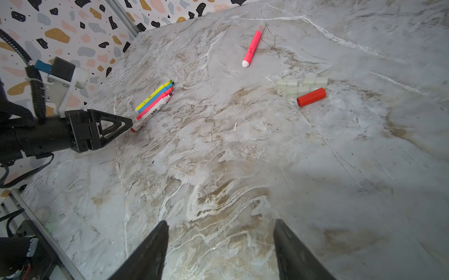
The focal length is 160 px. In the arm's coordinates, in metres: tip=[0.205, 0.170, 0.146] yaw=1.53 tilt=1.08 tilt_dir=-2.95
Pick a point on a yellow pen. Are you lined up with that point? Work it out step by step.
Yellow pen: pixel (169, 82)
Where the gripper would land, going straight down: (260, 236)
Offset right in the image ≈ -0.193 m
Offset up in the image ≈ 0.340 m
Image right, in the arm's axes = (cos(yaw), sin(yaw)) = (cos(1.53), sin(1.53)) = (0.041, 0.999)
Image up, in the arm's axes = (-sin(yaw), cos(yaw)) = (-0.999, 0.041)
Move = offset right × image right + offset up × image up = -0.193 × (0.041, 0.999) + 0.340 × (-0.999, 0.041) = (-0.348, -0.179) m
Goal = tip + move = (0.205, 0.170) + (-0.348, -0.179) = (-0.143, -0.009) m
Distance to move = √((-0.348)² + (-0.179)²) = 0.391 m
Lined up (within 0.02 m)? 0.391 ≥ 0.02, so no
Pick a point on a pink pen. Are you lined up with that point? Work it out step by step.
Pink pen: pixel (247, 60)
Where the gripper would land, going straight down: (260, 236)
Offset right in the image ≈ 0.018 m, after correcting for the viewing angle (in raw pixels, the point is left of the landing spot)
Offset up in the image ≈ 0.305 m
Image right, in the arm's axes = (cos(yaw), sin(yaw)) = (cos(1.53), sin(1.53)) = (0.041, 0.999)
Image up, in the arm's axes = (-sin(yaw), cos(yaw)) = (-0.999, 0.041)
Move = offset right × image right + offset up × image up = 0.018 × (0.041, 0.999) + 0.305 × (-0.999, 0.041) = (-0.304, 0.030) m
Goal = tip + move = (0.205, 0.170) + (-0.304, 0.030) = (-0.099, 0.200) m
Distance to move = √((-0.304)² + 0.030²) = 0.305 m
Lined up (within 0.02 m)? 0.305 ≥ 0.02, so no
